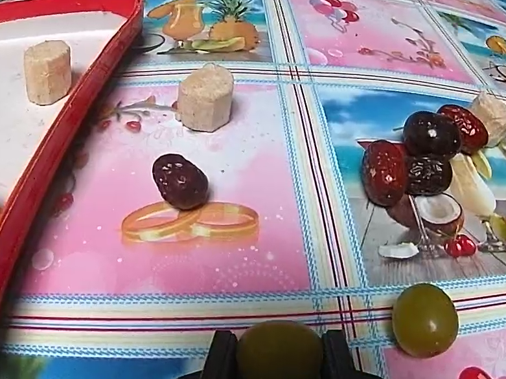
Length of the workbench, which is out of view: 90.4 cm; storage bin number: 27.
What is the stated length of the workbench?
90.4 cm

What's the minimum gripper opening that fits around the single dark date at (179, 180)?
18 mm

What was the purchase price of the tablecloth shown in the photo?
The price of the tablecloth cannot be determined from the photo.

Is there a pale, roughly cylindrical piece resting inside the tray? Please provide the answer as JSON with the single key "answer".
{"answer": "yes"}

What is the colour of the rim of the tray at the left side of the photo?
The rim of the tray is red.

